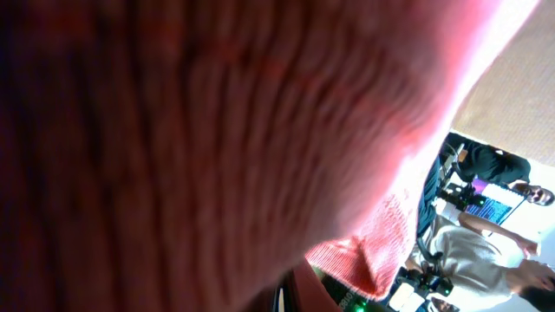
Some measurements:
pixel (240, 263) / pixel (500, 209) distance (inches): 97.0
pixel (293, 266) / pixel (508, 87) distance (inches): 27.2
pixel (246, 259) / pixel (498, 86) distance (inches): 27.7
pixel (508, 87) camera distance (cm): 56.3
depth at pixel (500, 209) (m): 1.948
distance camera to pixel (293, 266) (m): 0.073
